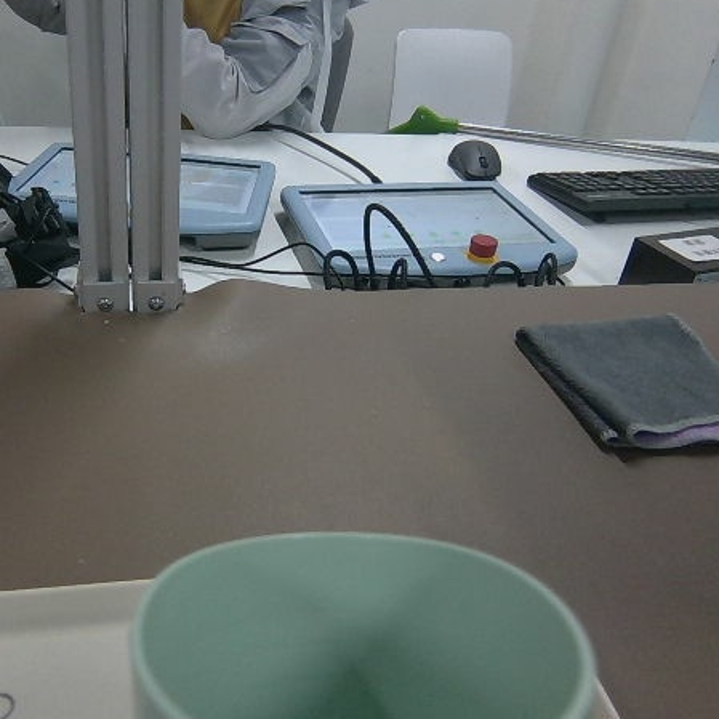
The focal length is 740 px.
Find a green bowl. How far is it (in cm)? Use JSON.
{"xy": [319, 623], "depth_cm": 18.4}
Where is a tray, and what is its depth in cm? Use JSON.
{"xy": [42, 654], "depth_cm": 29.0}
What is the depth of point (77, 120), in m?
0.433
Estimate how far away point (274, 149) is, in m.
1.157
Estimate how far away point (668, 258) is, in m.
0.761
